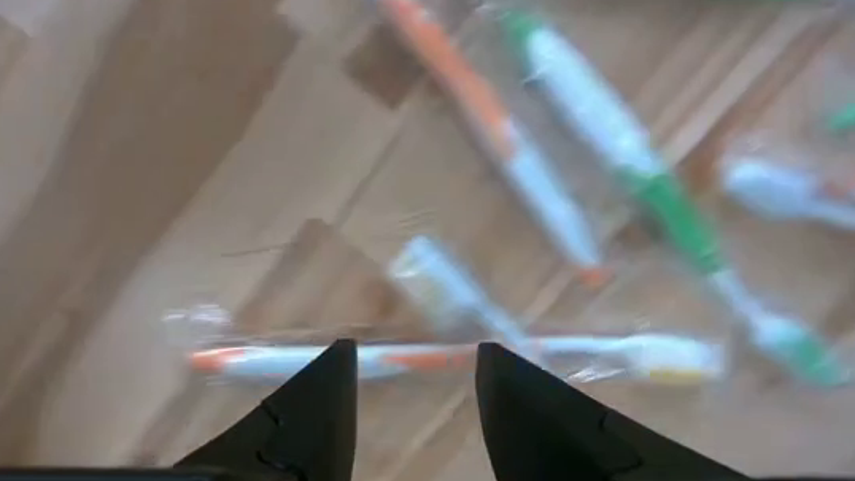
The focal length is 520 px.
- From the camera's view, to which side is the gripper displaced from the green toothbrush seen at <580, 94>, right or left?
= left
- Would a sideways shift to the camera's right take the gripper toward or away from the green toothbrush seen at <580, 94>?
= toward
